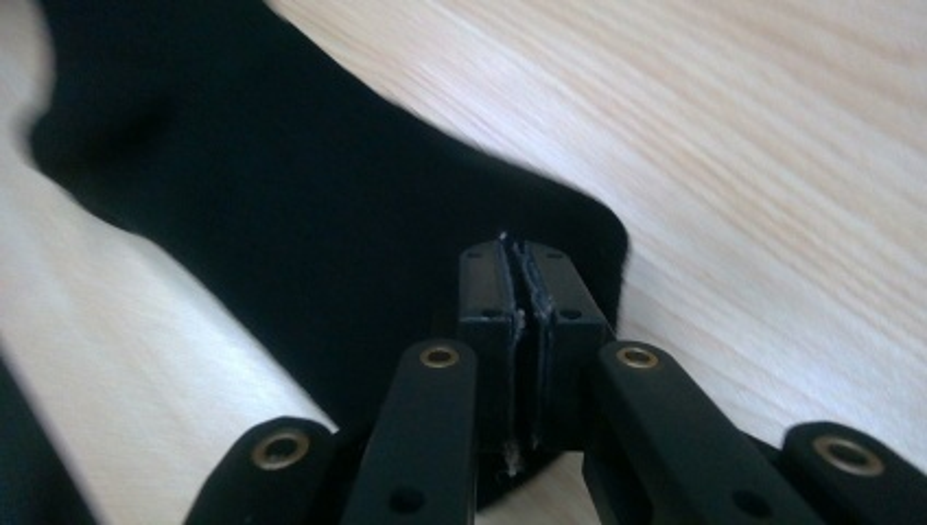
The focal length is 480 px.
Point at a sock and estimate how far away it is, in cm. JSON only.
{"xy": [213, 136], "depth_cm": 15.9}
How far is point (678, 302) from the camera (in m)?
0.128
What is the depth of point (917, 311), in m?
0.122
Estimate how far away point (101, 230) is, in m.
0.153
